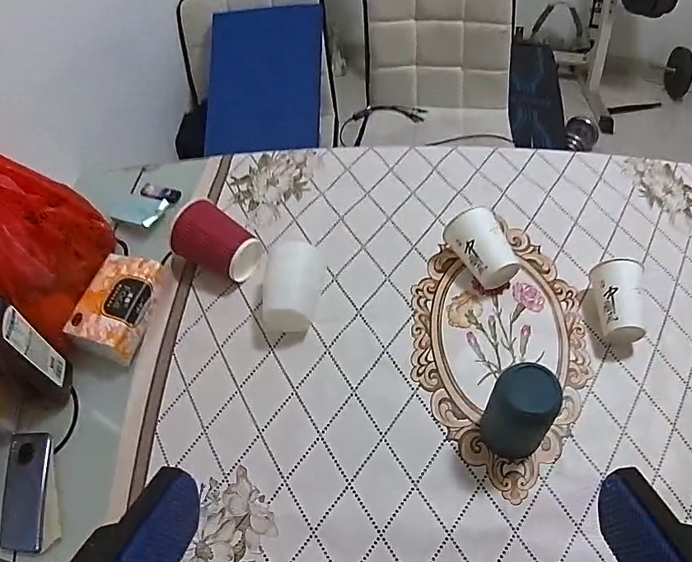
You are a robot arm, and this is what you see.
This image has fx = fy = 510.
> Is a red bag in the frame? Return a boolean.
true
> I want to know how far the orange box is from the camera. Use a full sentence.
Measured from the camera, the orange box is 0.621 m away.
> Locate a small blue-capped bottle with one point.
I can't answer that: there isn't a small blue-capped bottle in the photo.
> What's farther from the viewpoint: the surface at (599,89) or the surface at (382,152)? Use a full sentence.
Of the surface at (599,89) and the surface at (382,152), the one with the larger depth is the surface at (599,89).
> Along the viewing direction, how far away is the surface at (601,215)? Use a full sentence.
As far as I can tell, the surface at (601,215) is 0.690 m from the camera.
